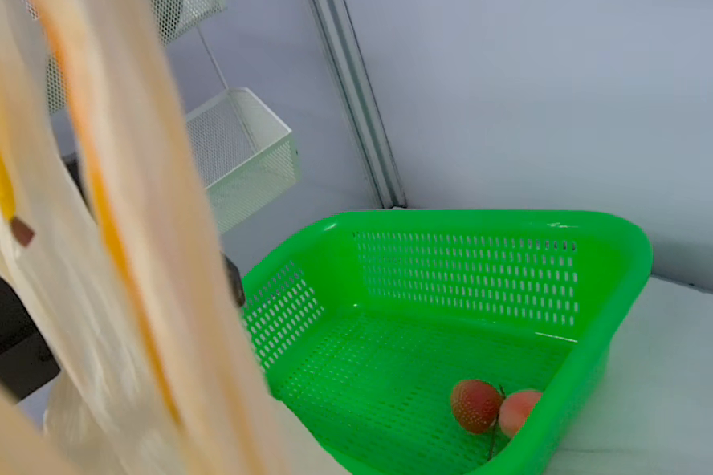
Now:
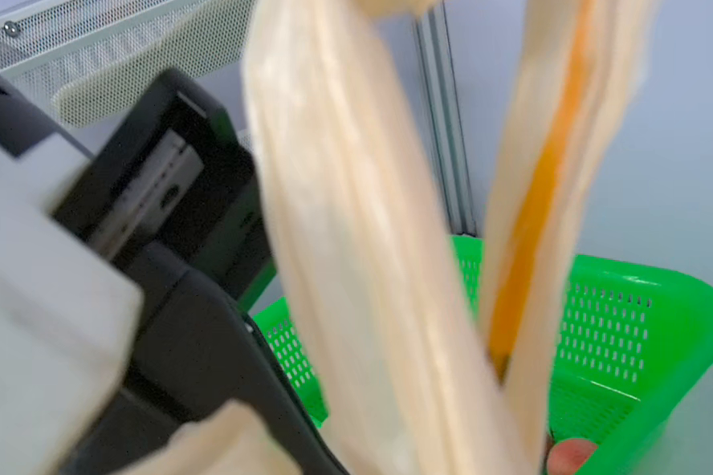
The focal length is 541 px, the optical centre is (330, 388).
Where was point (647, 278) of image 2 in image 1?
[568, 223]
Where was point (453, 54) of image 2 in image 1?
[355, 28]
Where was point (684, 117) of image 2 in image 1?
[582, 59]
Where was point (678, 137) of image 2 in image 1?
[580, 80]
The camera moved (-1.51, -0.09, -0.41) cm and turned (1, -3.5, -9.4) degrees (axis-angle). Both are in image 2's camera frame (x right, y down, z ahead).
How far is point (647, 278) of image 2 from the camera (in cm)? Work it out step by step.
Same point in image 1: (568, 223)
Lens distortion: small, but non-square pixels can throw off triangulation
Estimated depth ≈ 40.0 cm
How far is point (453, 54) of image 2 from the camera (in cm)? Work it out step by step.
Same point in image 1: (355, 28)
Lens distortion: small, but non-square pixels can throw off triangulation
Estimated depth ≈ 67.8 cm
